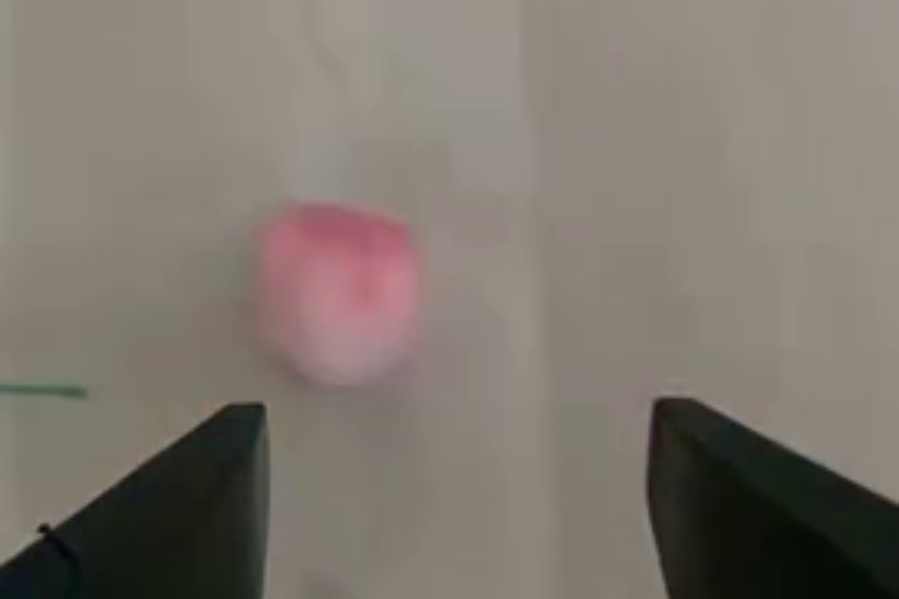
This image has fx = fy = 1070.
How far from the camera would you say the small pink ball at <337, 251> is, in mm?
171 millimeters

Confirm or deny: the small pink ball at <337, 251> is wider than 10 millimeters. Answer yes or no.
yes

